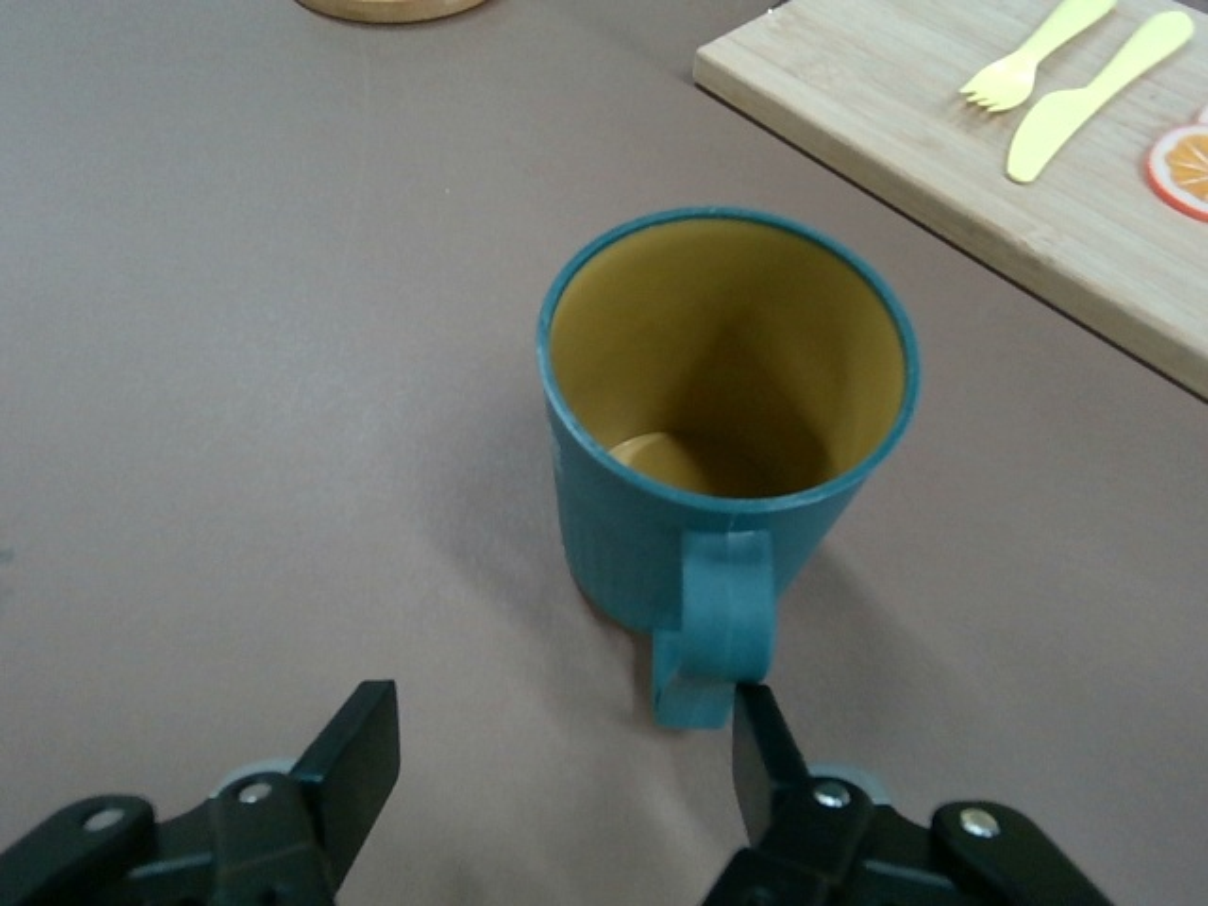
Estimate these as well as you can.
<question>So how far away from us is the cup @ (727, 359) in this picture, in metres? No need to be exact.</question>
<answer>0.21</answer>
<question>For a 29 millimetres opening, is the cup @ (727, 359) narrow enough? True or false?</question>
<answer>false</answer>
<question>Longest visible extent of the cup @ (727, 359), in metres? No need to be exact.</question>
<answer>0.11</answer>
